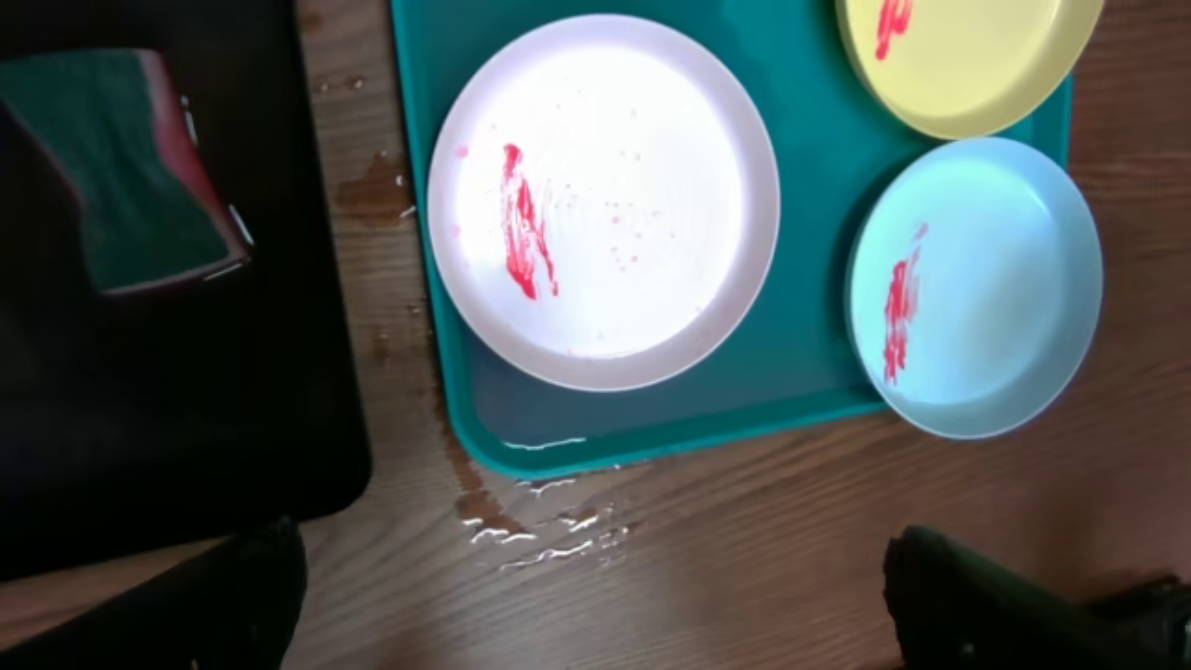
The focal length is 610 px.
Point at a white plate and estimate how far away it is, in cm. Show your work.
Pixel: (603, 201)
Edges: (427, 203), (778, 203)
Size in pixels = 778 - 427 = 351 px
True size: about 18.5 cm
Distance from the camera = focal length * true size / size in pixels = 610 * 18.5 / 351 = 32.2 cm
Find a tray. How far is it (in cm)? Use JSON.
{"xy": [482, 419], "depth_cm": 32.6}
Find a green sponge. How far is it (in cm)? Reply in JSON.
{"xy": [129, 187], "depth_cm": 23.9}
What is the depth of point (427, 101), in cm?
28.7
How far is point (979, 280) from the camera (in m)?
0.40
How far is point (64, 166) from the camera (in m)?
0.23
